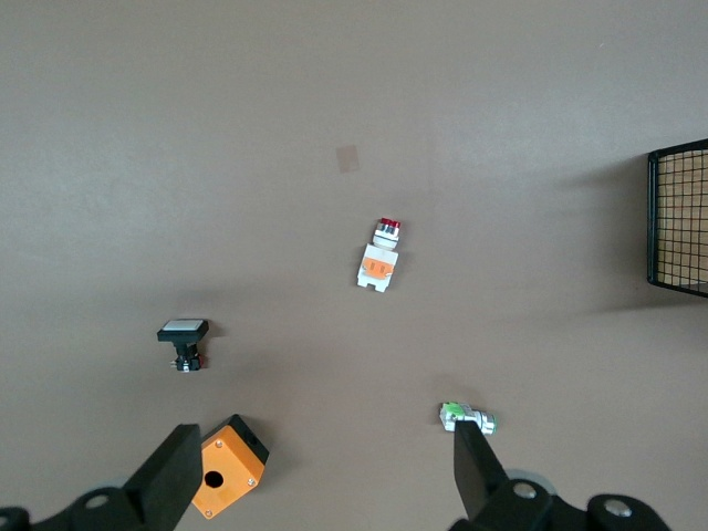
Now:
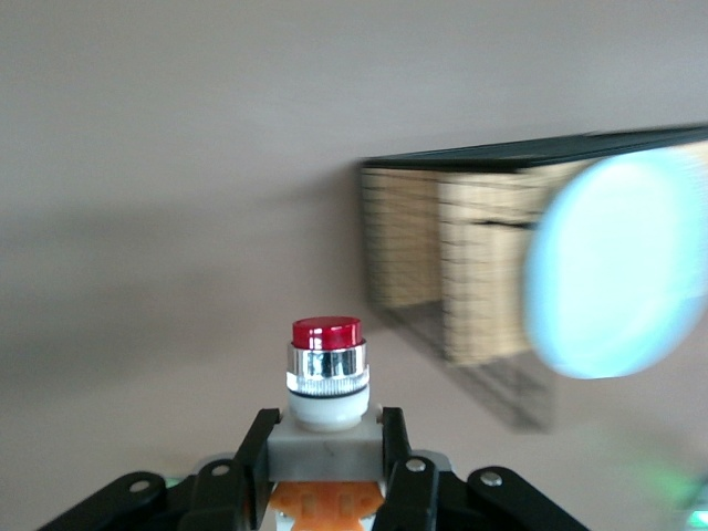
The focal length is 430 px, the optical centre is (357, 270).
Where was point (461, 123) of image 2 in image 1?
out of view
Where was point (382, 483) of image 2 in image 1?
on the gripper
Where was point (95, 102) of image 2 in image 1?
[470, 109]
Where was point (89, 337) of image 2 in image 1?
[436, 281]
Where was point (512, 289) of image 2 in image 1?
out of view
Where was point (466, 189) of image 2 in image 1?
out of view
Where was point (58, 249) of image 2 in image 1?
[429, 212]
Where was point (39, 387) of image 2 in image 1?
[398, 315]
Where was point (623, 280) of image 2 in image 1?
out of view
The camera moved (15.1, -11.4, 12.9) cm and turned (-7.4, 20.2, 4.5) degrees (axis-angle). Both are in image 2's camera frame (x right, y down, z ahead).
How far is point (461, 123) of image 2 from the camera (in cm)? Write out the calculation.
Same point in image 1: out of view, so can't triangulate
Estimated depth ≈ 45.8 cm
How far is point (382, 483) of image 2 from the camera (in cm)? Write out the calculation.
Same point in image 1: it moves with the camera, so can't triangulate
Estimated depth ≈ 13.4 cm
